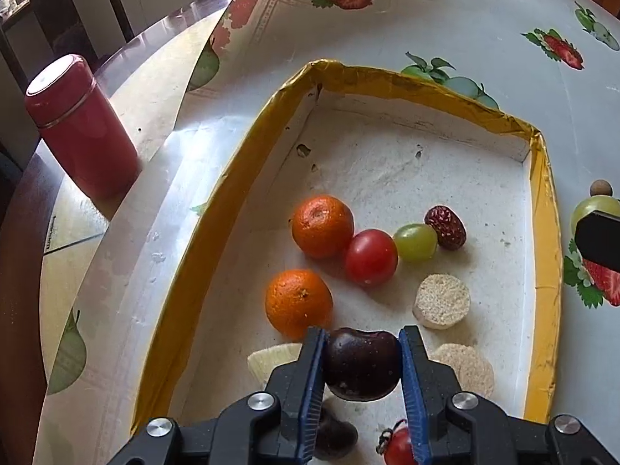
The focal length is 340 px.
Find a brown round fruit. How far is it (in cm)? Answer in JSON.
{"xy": [441, 219], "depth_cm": 20.6}
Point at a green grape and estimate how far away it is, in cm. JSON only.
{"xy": [416, 239], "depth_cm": 19.6}
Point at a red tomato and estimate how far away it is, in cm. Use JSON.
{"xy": [370, 259], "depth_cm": 18.3}
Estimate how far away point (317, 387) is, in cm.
9.4
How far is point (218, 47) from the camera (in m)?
0.254
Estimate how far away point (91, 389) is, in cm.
14.2
